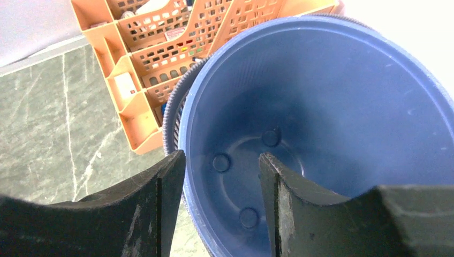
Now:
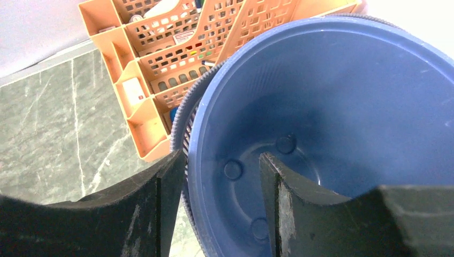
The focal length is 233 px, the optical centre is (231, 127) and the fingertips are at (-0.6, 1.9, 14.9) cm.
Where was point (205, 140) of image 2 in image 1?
[193, 134]
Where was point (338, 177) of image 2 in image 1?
[321, 169]
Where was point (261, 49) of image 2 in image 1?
[246, 44]
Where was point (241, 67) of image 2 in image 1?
[226, 60]
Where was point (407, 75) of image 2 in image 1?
[374, 70]
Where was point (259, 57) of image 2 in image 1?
[244, 51]
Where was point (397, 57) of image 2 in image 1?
[365, 53]
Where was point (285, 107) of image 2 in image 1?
[269, 101]
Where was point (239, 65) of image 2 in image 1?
[224, 59]
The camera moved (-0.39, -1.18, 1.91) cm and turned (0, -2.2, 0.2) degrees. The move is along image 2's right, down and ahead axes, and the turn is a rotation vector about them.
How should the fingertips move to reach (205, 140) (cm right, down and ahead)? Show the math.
Same point in image 1: (193, 134)
Lens distortion: small
Corrected for the turn = (193, 134) rotated by (0, 2.2, -0.2) degrees = (202, 134)
Parallax in y = 134 − 140 = -6 px, too small to triangulate
Depth by eye ≈ 15.8 cm
Right of the camera = (x − centre x) × depth ÷ focal length = (205 − 231) × 15.8 ÷ 233 = -1.8 cm
Down from the camera = (y − centre y) × depth ÷ focal length = (140 − 127) × 15.8 ÷ 233 = 0.9 cm
From the fingertips = (right, down, depth) − fingertips = (-1.8, 0.9, 15.8) − (-0.6, 1.9, 14.9) = (-1.2, -1.0, 0.9) cm
Would closing now pinch that exact spot? maybe
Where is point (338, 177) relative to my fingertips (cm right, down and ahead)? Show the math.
Same point in image 1: (321, 169)
Lens distortion: small
Corrected for the turn = (321, 169) rotated by (0, 2.2, -0.2) degrees = (332, 169)
Parallax in y = 169 − 177 = -8 px, too small to triangulate
Depth by eye ≈ 25.9 cm
Right of the camera = (x − centre x) × depth ÷ focal length = (338 − 231) × 25.9 ÷ 233 = 11.9 cm
Down from the camera = (y − centre y) × depth ÷ focal length = (177 − 127) × 25.9 ÷ 233 = 5.6 cm
From the fingertips = (right, down, depth) − fingertips = (11.9, 5.6, 25.9) − (-0.6, 1.9, 14.9) = (12.5, 3.7, 11.0) cm
Would closing now pinch that exact spot? no
